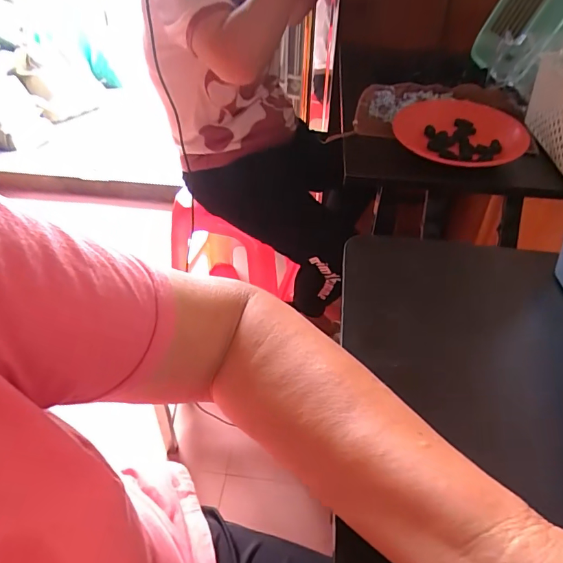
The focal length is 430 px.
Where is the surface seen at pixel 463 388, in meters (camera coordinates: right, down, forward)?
(0.260, 0.153, 0.622)

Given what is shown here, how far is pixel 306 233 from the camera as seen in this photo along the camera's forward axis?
1127 mm

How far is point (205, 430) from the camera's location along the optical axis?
120.0cm

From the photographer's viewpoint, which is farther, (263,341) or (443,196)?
(443,196)

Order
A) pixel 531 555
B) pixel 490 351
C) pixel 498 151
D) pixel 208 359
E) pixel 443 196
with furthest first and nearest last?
pixel 443 196 → pixel 498 151 → pixel 490 351 → pixel 208 359 → pixel 531 555

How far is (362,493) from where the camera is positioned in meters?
0.22

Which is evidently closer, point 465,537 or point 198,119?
point 465,537

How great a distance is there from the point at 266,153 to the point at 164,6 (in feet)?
1.17

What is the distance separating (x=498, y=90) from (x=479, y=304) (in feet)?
1.87

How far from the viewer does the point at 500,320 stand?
547mm

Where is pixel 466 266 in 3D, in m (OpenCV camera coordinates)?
(0.222, -0.018, 0.522)

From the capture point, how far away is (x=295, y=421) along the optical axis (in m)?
0.25

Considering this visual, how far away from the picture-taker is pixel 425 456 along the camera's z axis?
0.21m

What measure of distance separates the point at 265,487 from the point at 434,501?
0.94 metres

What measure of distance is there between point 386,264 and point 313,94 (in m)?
1.51

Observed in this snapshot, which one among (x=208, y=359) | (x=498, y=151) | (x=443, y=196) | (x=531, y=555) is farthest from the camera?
(x=443, y=196)

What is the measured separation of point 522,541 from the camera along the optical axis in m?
0.17

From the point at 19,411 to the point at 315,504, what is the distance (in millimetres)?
971

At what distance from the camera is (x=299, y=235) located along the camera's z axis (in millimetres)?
1140

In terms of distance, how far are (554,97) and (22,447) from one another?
37.24 inches

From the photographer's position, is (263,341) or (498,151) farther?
(498,151)

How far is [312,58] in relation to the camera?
164.1 cm

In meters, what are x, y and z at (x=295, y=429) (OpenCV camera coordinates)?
(0.008, 0.085, 0.251)
